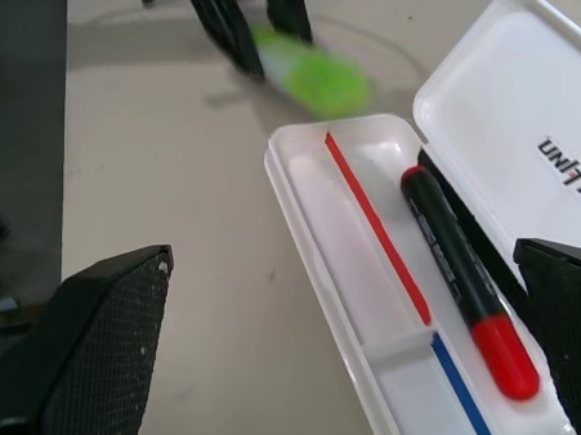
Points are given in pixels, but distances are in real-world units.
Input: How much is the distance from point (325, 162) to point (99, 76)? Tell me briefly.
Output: Roughly 165mm in a straight line.
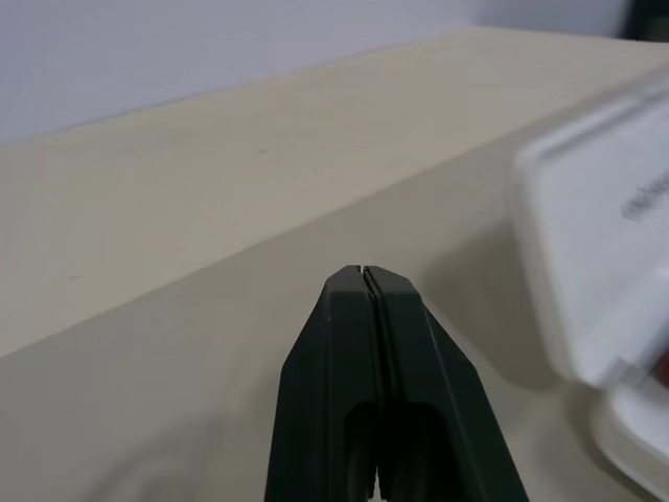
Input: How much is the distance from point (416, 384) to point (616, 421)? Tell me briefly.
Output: Roughly 119mm in a straight line.
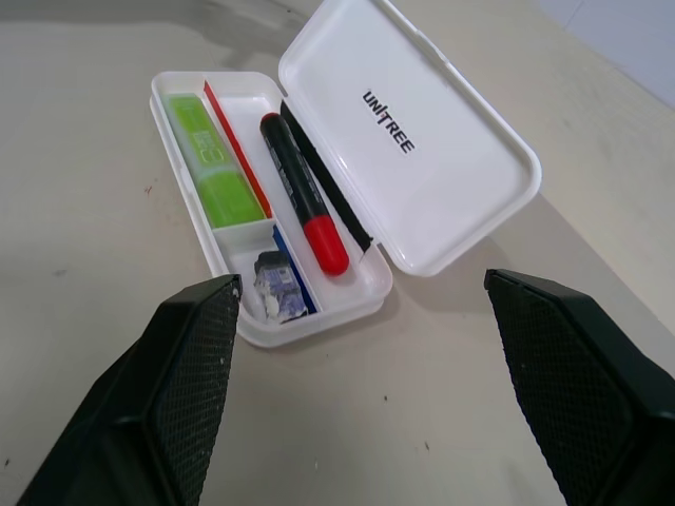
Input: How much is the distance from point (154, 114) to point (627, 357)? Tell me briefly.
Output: Roughly 281mm in a straight line.
